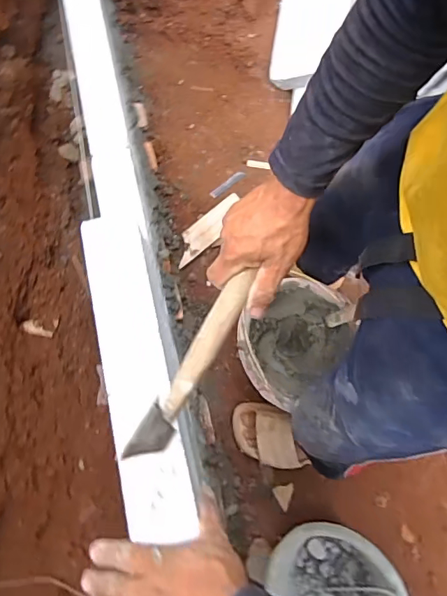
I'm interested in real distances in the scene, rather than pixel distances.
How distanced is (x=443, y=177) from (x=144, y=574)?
475 mm

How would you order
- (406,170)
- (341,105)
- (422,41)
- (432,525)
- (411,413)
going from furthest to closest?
(432,525) → (411,413) → (406,170) → (341,105) → (422,41)

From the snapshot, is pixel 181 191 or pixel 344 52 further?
pixel 181 191

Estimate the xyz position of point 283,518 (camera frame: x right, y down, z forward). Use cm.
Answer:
(12.5, 45.9, 122.3)

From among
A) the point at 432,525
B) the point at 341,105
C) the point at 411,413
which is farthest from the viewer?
the point at 432,525

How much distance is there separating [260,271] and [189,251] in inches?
32.97

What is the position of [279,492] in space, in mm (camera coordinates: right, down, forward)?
(119, 409, 1233)

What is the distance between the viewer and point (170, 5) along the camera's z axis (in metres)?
1.29

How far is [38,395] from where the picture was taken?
3.481ft

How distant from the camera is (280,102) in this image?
4.540 ft

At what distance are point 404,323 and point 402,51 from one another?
300mm

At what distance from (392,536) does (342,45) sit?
45.72 inches

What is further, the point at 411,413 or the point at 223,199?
the point at 223,199

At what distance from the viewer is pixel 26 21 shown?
111.6cm

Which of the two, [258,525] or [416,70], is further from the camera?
[258,525]

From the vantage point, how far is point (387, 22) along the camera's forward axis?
32.3 cm

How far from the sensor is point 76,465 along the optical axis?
1.14 m

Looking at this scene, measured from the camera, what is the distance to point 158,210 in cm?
127.2

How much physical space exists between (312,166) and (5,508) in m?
0.87

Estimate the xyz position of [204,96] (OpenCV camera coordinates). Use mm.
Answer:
(-64, -688, 1397)

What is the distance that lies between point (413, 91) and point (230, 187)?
0.99m

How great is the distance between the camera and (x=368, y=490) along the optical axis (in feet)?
4.13

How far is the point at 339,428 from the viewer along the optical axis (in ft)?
2.25
